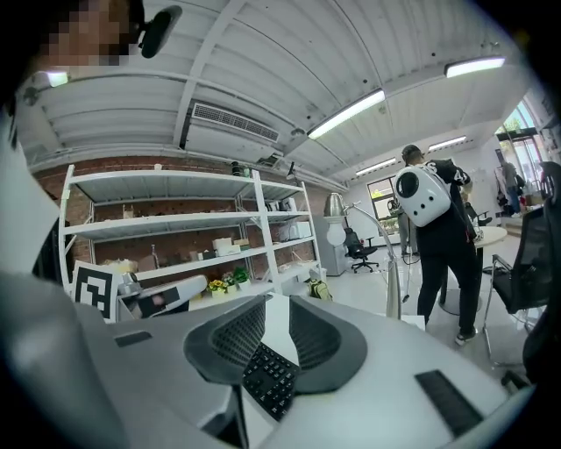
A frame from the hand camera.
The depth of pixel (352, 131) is 88 in.
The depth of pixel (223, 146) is 69 in.
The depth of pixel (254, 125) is 63 in.
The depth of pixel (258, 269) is 86 in.
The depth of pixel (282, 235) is 88 in.
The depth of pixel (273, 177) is 114 in.
